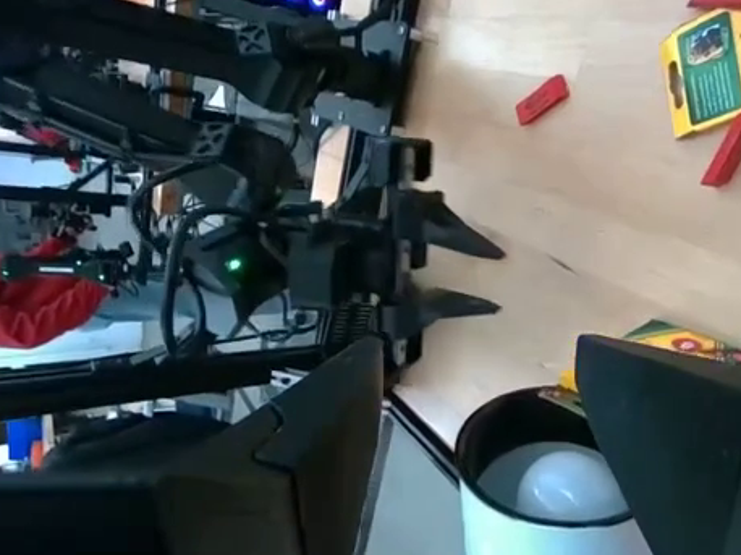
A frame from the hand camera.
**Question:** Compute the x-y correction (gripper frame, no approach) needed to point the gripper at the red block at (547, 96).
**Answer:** Right by 81 mm, then up by 39 mm.

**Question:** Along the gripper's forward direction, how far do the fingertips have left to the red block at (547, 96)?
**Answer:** 365 mm.

